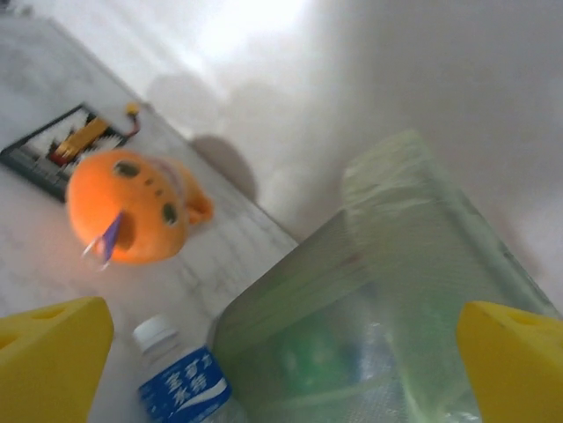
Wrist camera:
Query: Would a small leftward shift of the gripper, as seen by the wrist camera, take it away from or toward the orange plush toy?
Result: toward
Query: Turning the photo upside down by flipping it top to bottom, on which side would the orange plush toy appear, right or left?
Result: left
